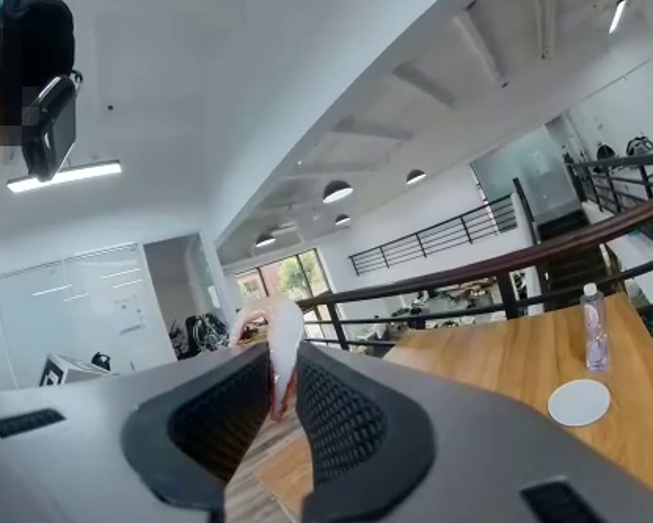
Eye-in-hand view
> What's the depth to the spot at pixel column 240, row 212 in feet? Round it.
8 feet
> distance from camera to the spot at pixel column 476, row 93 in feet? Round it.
14 feet
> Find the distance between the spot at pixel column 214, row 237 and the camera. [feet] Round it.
10 feet
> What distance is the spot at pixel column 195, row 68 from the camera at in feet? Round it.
6 feet
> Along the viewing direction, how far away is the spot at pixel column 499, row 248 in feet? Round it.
17 feet
